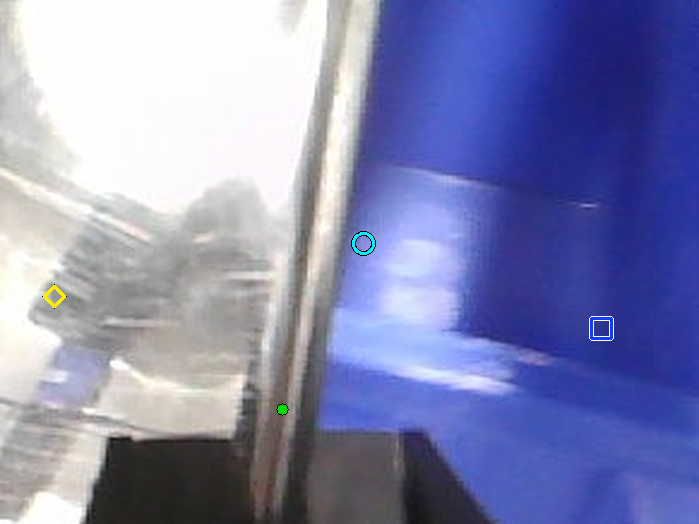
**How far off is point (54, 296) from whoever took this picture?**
6.3 inches

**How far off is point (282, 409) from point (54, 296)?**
2.4 inches

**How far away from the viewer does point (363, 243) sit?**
24.4 inches

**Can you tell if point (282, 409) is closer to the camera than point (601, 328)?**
Yes

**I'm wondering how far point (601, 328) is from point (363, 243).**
4.9 inches

